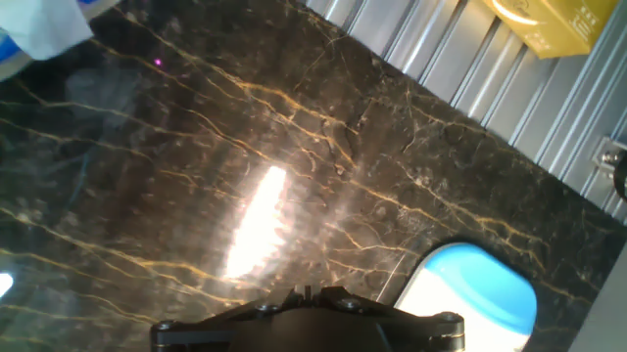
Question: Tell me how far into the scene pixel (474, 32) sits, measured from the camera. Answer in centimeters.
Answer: 38.6

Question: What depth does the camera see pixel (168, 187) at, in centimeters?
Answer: 31.8

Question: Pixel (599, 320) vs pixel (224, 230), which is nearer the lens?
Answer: pixel (224, 230)

